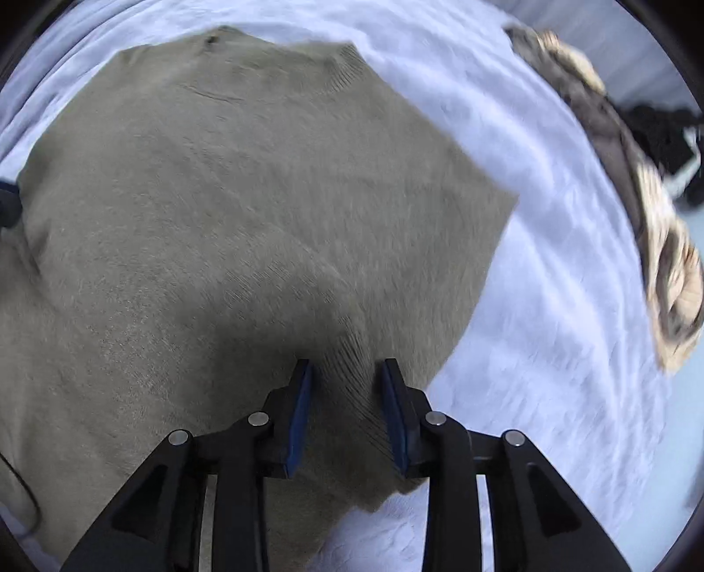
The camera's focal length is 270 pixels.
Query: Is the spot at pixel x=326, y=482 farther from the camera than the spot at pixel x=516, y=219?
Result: No
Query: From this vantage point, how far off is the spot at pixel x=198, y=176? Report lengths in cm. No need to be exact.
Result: 13 cm
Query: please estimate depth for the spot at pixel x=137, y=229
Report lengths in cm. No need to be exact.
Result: 12 cm
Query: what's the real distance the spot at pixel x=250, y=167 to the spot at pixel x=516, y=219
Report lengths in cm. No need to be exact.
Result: 19 cm
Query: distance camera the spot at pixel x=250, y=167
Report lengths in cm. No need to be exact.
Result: 13 cm
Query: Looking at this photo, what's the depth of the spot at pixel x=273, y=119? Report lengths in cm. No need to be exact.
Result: 14 cm
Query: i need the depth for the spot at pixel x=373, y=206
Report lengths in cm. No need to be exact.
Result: 14 cm
